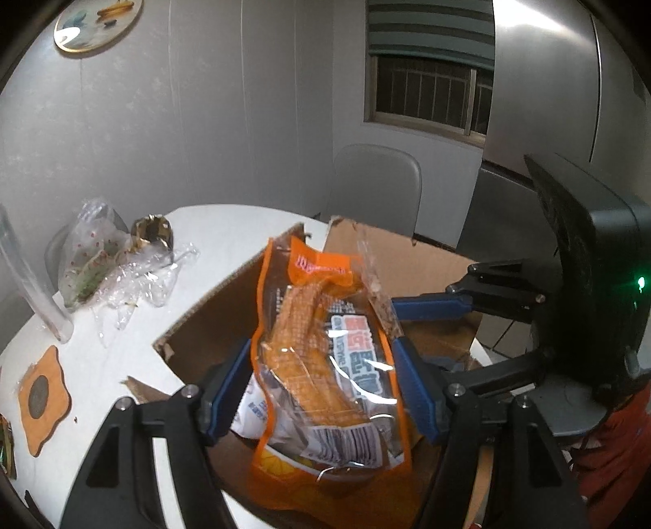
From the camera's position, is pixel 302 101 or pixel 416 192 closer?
pixel 416 192

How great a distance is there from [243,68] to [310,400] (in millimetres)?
1431

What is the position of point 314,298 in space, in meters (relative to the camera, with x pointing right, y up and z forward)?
(-0.005, -0.013, 0.137)

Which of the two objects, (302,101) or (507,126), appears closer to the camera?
(507,126)

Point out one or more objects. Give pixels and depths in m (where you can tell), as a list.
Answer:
- gold wrapper (153, 232): 0.445 m
- white round table (228, 228): 0.538 m
- open cardboard box (212, 322): 0.132 m
- orange snack bag (322, 379): 0.110 m
- orange coaster (43, 399)

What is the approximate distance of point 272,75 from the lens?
106.2 cm

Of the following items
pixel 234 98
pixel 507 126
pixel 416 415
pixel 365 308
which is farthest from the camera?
pixel 234 98

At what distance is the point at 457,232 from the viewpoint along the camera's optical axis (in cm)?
169.8

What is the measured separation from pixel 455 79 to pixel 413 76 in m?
0.298

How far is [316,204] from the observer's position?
6.530ft

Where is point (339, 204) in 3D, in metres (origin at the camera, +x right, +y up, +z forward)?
(0.069, 0.316, 1.074)

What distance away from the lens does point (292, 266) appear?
0.510ft

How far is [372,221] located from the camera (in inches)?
40.18

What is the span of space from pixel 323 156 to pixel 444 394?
1.971 metres

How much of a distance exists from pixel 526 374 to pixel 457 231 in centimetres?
190.0

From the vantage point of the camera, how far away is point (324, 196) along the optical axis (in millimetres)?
2047

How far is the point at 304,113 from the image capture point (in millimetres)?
1414

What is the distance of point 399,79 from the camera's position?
1.293 metres
